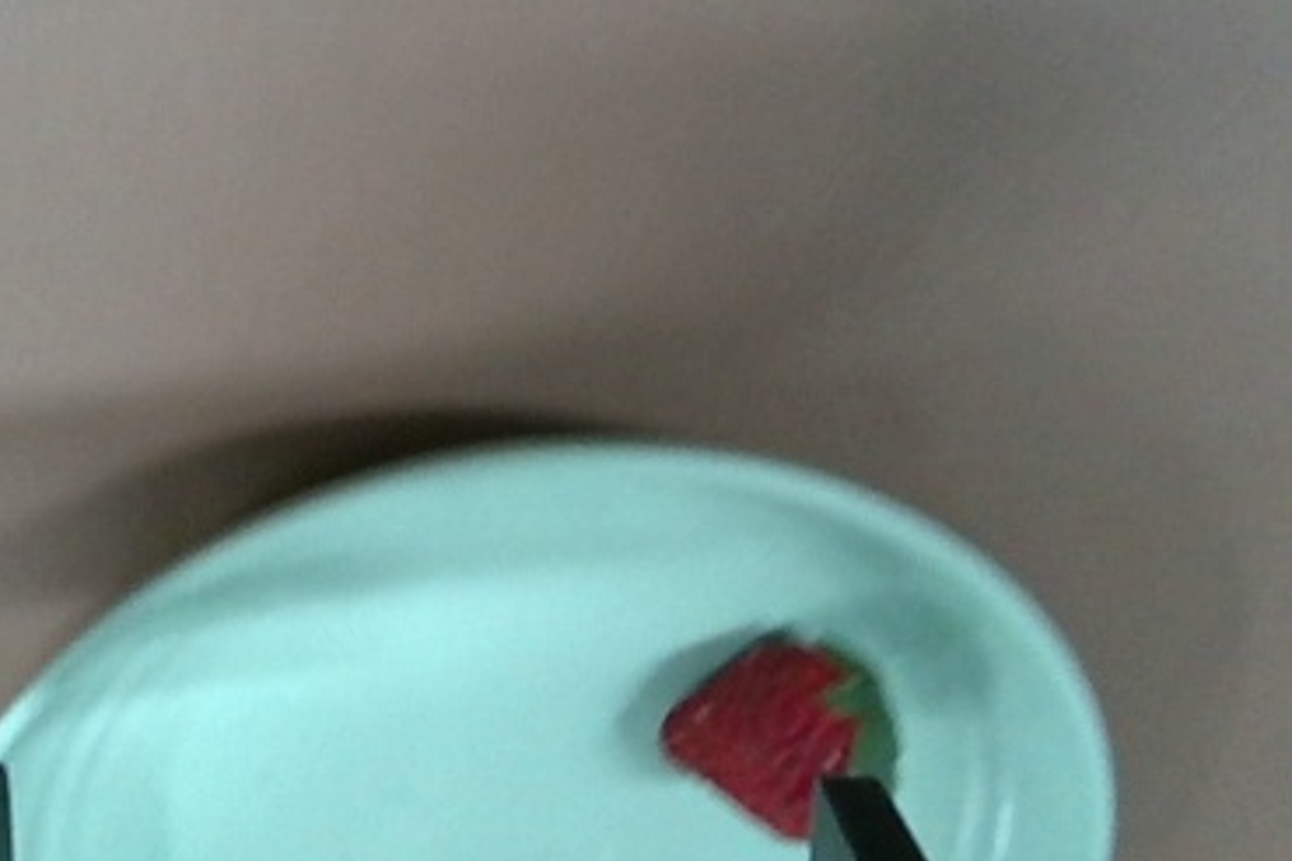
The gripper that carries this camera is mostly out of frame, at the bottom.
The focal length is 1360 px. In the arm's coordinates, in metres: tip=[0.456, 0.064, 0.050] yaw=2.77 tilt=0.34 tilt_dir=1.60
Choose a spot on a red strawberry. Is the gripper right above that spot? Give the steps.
Red strawberry: at (789, 712)
Going straight down, the gripper lands at: (386, 602)
Gap right in the image ≈ 0.062 m
Gap up in the image ≈ -0.019 m
Image right, in the arm's axes = (cos(yaw), sin(yaw)) = (cos(2.77), sin(2.77)) = (-0.932, 0.363)
Image up, in the arm's axes = (-sin(yaw), cos(yaw)) = (-0.363, -0.932)
Move = gap right · image right + gap up · image up = 0.062 · (-0.932, 0.363) + (-0.019) · (-0.363, -0.932) = (-0.051, 0.040) m
Target = tip + move = (0.456, 0.064) + (-0.051, 0.040) = (0.405, 0.104) m
Length of the move = √((-0.051)² + 0.040²) = 0.065 m
Lined up (within 0.02 m)? 0.065 ≥ 0.02, so no
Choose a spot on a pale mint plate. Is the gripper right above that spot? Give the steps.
Pale mint plate: at (344, 761)
Going straight down, the gripper lands at: (386, 602)
Gap right in the image ≈ -0.009 m
Gap up in the image ≈ -0.032 m
Image right, in the arm's axes = (cos(yaw), sin(yaw)) = (cos(2.77), sin(2.77)) = (-0.932, 0.363)
Image up, in the arm's axes = (-sin(yaw), cos(yaw)) = (-0.363, -0.932)
Move = gap right · image right + gap up · image up = -0.009 · (-0.932, 0.363) + (-0.032) · (-0.363, -0.932) = (0.020, 0.027) m
Target = tip + move = (0.456, 0.064) + (0.020, 0.027) = (0.476, 0.091) m
Length of the move = √(0.020² + 0.027²) = 0.034 m
Lined up (within 0.02 m)? 0.034 ≥ 0.02, so no
